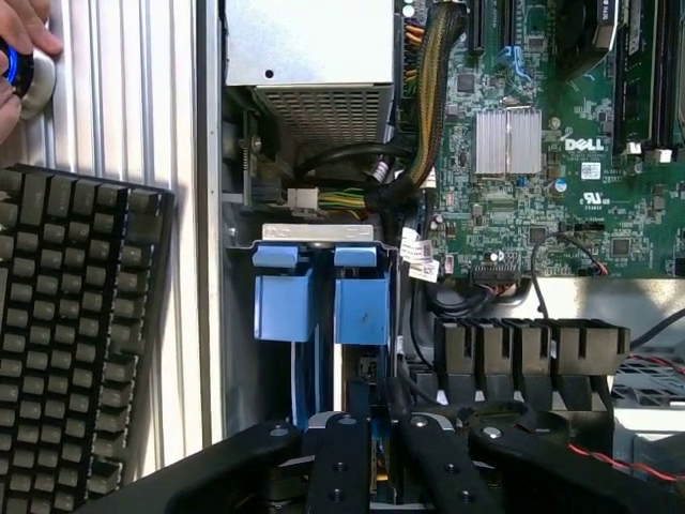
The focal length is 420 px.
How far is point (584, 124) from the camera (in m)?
0.29
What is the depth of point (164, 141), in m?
0.33
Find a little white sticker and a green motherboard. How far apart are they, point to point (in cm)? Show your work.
Little white sticker: pixel (424, 272), depth: about 24.9 cm
Green motherboard: pixel (619, 202), depth: about 29.4 cm
Offset in the image plane: about 15.4 cm
Depth offset = 29.4 - 24.9 = 4.5 cm
Straight-line distance = sqrt(offset in the image plane^2 + depth offset^2) = sqrt(15.4^2 + 4.5^2) = 16.0 cm
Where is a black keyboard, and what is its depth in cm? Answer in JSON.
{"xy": [84, 240], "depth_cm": 30.3}
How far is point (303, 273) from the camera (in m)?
0.17
